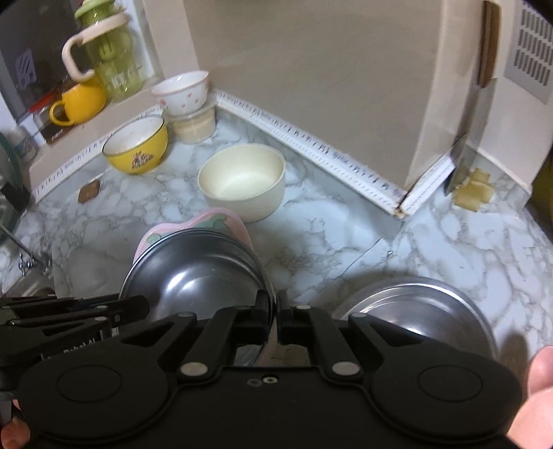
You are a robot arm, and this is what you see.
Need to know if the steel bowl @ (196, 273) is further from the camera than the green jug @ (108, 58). No.
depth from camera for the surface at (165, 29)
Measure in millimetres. Approx. 354 mm.
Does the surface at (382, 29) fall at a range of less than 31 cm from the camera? Yes.
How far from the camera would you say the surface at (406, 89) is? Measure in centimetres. Approx. 16.9 cm.
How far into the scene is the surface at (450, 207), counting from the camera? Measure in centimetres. Approx. 31.6 cm.
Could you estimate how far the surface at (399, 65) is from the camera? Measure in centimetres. Approx. 15.8 cm.
